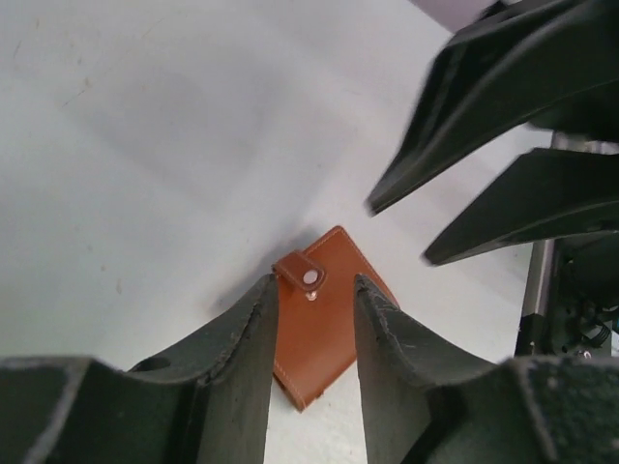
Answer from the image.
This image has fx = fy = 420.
pixel x=126, y=283 or pixel x=519, y=222 farther away = pixel x=126, y=283
viewer distance to pixel x=246, y=349 (cm) = 8.2
distance from camera to pixel x=366, y=43 (cm) = 44.2
